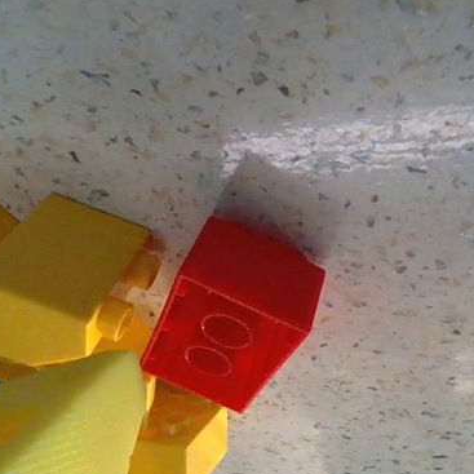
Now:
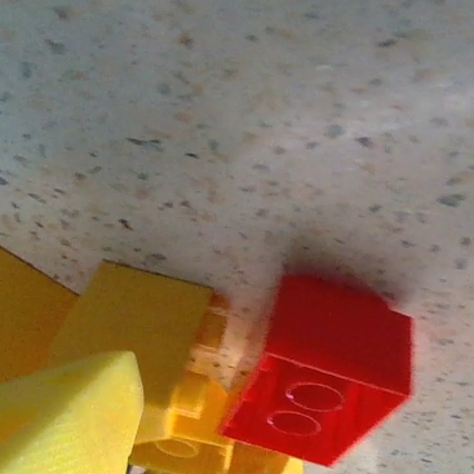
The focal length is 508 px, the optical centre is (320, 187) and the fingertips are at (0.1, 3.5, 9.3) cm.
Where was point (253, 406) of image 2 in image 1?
[171, 337]
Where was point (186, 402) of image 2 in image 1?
[107, 321]
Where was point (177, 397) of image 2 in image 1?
[98, 314]
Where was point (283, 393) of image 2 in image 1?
[198, 325]
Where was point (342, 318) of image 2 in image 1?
[258, 259]
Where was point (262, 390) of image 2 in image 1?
[179, 320]
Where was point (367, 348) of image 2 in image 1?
[276, 287]
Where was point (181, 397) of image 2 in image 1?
[102, 314]
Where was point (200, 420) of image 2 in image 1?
[120, 343]
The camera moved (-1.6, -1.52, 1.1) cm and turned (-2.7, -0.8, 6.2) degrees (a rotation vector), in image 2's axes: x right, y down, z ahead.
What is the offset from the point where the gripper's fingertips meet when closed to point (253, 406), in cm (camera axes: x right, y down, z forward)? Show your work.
In image 1: (171, 337)
Lens distortion: small
With the camera's turn undone = (171, 337) rotated by (2.7, 0.8, -6.2) degrees = (196, 325)
Shift in y = 325 - 406 = -81 px
Pixels from centre = 325 - 187 = 138 px
Depth = (focal length · move down - pixels from centre · move ahead) / shift = (508 · (-1.52) - 138 · 1.1) / (-81) = (-772.16 - 151.8) / (-81) = -923.96 / (-81) = 11.4 cm
Right of the camera = (x - centre x) · depth / focal length = (253 - 320) · 11.4 / 508 = -1.5 cm
Down from the camera = (y - centre y) · depth / focal length = (406 - 187) · 11.4 / 508 = 4.9 cm
From the fingertips = (right, down, depth) - fingertips = (-1.5, 4.9, 11.4) - (0.1, 3.5, 9.3) = (-1.6, 1.4, 2.1) cm
Would closing now pinch that exact spot? no
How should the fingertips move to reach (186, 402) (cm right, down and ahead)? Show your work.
In image 1: (107, 321)
Lens distortion: small
With the camera's turn undone = (107, 321) rotated by (2.7, 0.8, -6.2) degrees = (132, 316)
Shift in y = 316 - 402 = -86 px
Pixels from centre = 316 - 187 = 129 px
Depth = (focal length · move down - pixels from centre · move ahead) / shift = (508 · (-1.52) - 129 · 1.1) / (-86) = (-772.16 - 141.9) / (-86) = -914.06 / (-86) = 10.6 cm
Right of the camera = (x - centre x) · depth / focal length = (186 - 320) · 10.6 / 508 = -2.8 cm
Down from the camera = (y - centre y) · depth / focal length = (402 - 187) · 10.6 / 508 = 4.5 cm
From the fingertips = (right, down, depth) - fingertips = (-2.8, 4.5, 10.6) - (0.1, 3.5, 9.3) = (-2.9, 1.0, 1.3) cm
Would closing now pinch that exact spot? maybe
